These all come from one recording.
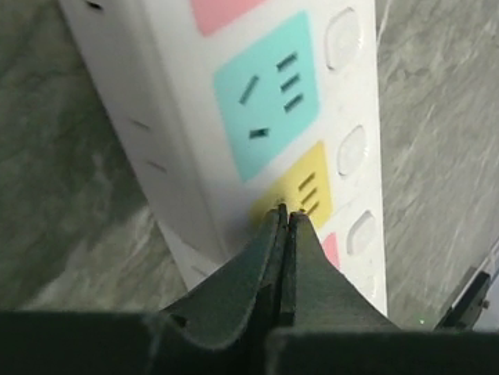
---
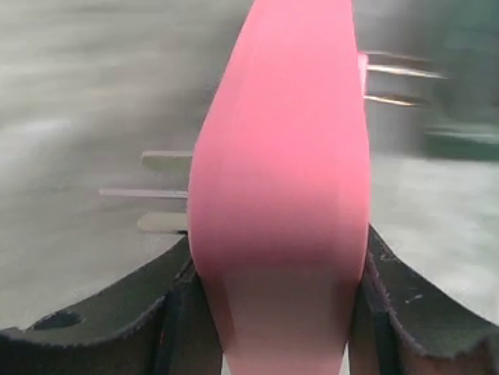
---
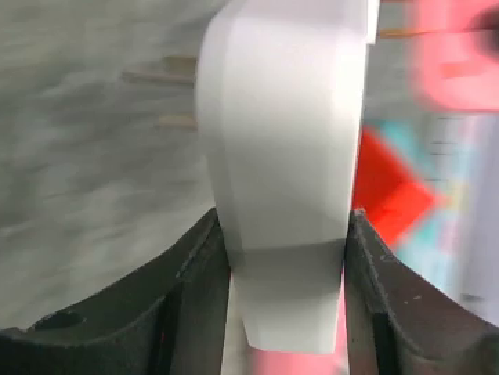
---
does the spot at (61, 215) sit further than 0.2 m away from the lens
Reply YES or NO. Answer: YES.
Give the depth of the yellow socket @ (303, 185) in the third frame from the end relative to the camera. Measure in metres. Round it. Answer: 0.16 m.
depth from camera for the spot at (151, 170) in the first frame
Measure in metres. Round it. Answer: 0.14 m.
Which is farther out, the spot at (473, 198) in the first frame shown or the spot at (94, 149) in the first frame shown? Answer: The spot at (473, 198) in the first frame shown.
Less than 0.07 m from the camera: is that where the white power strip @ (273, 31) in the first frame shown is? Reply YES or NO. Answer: NO.
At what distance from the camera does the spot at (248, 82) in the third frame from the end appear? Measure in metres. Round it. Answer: 0.12 m.
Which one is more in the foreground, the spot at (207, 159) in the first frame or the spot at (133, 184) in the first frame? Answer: The spot at (207, 159) in the first frame.
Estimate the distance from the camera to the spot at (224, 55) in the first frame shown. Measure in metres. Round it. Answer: 0.12 m.
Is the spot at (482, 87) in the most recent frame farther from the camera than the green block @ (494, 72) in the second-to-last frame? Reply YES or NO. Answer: YES.
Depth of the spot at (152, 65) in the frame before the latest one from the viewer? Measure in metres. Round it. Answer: 0.24 m.
